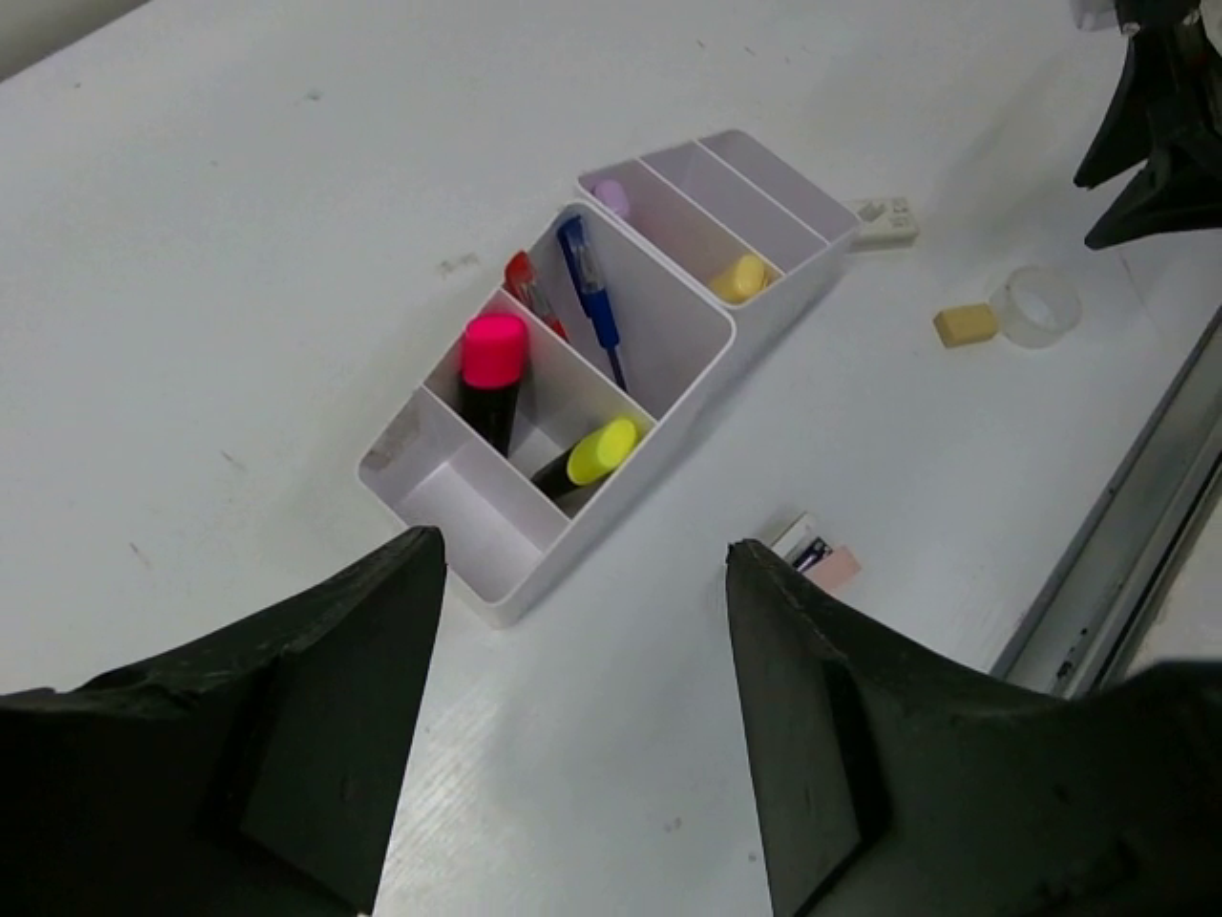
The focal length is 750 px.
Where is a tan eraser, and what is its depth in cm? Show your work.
Location: (961, 325)
Endpoints: (938, 330), (996, 319)
Size in the image = √((996 - 938)² + (330 - 319)²) = 59 px
Real size ≈ 3.8 cm
Depth = focal length × real size / size in the image = 750 × 3.8 / 59 = 48.3 cm
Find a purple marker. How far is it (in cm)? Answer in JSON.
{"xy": [608, 191], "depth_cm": 34.3}
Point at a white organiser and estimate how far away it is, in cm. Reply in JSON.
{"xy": [468, 488], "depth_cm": 40.7}
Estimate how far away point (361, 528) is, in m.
0.40
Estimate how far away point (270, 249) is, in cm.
45.5
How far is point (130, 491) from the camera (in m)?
0.39
